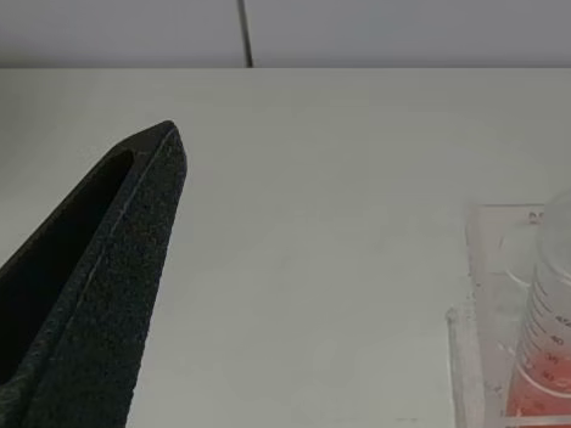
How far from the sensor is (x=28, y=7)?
0.435m

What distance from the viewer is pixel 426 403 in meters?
0.298

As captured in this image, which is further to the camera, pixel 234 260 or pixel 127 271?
pixel 234 260

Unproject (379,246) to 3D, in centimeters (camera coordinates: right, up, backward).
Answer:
(4.3, -1.4, -35.3)

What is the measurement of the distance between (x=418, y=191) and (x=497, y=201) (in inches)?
1.51

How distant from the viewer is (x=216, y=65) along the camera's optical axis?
1.485 feet

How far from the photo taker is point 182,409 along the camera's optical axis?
310mm

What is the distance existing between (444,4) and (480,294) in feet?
0.552

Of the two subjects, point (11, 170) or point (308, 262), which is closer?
point (308, 262)

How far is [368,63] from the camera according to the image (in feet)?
1.450

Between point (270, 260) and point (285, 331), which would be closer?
point (285, 331)

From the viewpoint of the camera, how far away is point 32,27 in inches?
17.47

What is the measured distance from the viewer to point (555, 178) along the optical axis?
370 mm

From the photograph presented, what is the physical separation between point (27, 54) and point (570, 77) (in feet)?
0.985

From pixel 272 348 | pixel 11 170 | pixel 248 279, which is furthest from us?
pixel 11 170

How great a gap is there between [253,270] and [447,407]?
4.13 inches

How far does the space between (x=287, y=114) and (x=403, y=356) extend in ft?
0.524

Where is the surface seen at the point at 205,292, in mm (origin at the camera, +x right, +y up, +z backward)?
(-32, -33, -346)

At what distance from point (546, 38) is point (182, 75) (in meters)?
0.203

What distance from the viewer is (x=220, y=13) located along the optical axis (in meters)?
0.428

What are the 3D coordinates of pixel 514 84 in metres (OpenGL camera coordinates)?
(0.127, 0.072, -0.421)

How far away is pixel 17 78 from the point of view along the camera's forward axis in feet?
1.503

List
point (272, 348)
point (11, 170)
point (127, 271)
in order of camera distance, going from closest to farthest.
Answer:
point (127, 271), point (272, 348), point (11, 170)
